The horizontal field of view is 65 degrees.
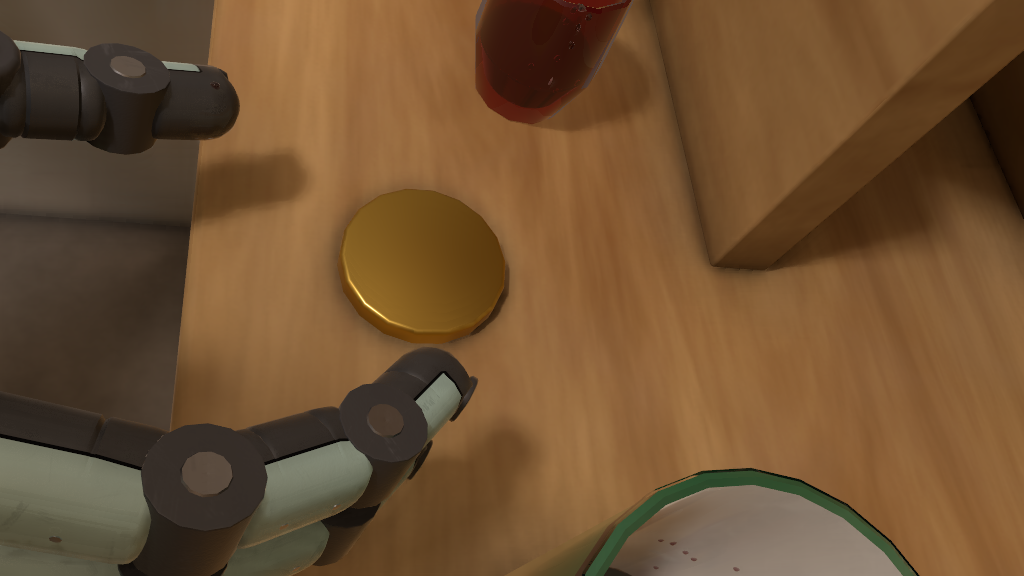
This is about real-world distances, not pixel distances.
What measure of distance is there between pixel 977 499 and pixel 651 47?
26.4 cm

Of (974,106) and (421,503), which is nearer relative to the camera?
(421,503)

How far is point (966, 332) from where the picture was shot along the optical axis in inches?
15.60

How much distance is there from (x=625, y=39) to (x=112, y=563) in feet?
1.151

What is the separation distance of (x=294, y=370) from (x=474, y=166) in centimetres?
12.2

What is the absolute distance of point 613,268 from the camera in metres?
0.350

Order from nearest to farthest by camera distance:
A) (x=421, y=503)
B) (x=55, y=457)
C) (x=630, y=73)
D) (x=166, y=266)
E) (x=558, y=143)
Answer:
1. (x=55, y=457)
2. (x=421, y=503)
3. (x=558, y=143)
4. (x=630, y=73)
5. (x=166, y=266)

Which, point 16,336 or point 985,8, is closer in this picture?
point 985,8

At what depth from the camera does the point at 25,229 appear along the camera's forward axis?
3.189 feet

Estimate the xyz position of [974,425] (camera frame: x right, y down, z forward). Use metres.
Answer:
(0.212, 0.063, 0.370)

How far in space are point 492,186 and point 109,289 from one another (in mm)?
781

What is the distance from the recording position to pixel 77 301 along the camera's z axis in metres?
0.951

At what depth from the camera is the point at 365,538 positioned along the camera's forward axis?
0.877 feet

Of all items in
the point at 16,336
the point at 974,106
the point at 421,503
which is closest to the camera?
the point at 421,503

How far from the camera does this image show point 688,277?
1.181 ft

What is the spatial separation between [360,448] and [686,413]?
18.5 cm

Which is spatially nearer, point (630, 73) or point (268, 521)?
point (268, 521)

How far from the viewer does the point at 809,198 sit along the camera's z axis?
0.320m

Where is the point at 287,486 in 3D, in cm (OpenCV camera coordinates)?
(-4.5, 4.0, 16.1)

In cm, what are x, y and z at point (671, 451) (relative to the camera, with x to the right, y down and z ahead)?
(6.3, 6.4, 31.7)

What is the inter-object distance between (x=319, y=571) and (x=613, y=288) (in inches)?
6.43

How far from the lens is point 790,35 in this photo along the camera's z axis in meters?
0.319

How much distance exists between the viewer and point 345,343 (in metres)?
0.297
